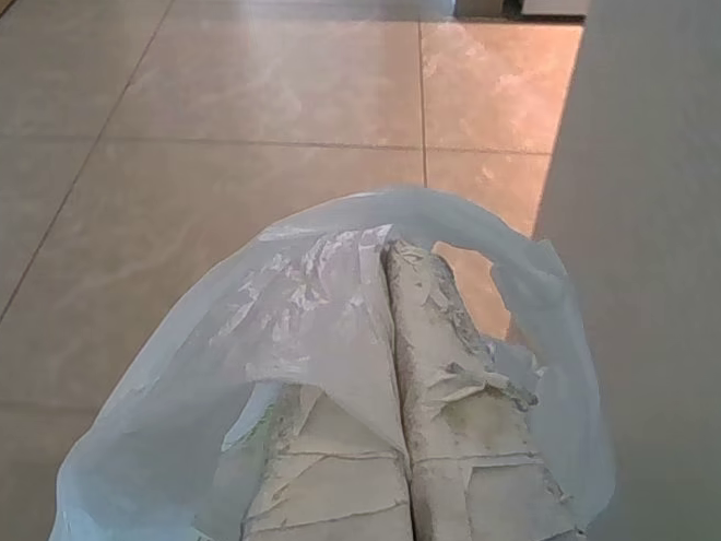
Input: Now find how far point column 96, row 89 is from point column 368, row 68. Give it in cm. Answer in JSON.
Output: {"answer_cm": 56.7}
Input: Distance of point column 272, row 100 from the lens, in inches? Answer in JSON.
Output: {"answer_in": 56.1}
